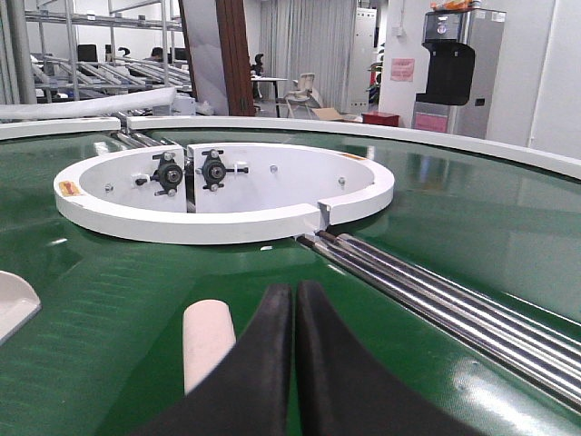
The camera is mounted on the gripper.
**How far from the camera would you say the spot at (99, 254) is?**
I'd estimate 589 mm.

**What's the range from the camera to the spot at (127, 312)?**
Close to 465 mm.

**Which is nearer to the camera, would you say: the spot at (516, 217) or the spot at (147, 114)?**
The spot at (516, 217), by the look of it.

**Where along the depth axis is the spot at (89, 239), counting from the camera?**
Somewhere near 633 mm.

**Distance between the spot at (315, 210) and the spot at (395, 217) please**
They're about 178 mm apart.

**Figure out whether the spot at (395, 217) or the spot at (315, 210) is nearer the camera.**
The spot at (315, 210) is closer.

